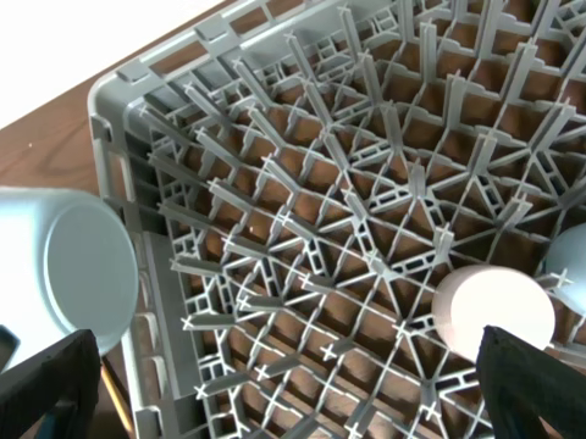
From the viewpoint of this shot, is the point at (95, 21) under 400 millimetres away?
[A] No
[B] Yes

[A]

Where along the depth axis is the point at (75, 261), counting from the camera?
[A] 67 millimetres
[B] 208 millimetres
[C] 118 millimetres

[B]

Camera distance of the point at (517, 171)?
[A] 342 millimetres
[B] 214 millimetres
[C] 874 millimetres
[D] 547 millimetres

[A]

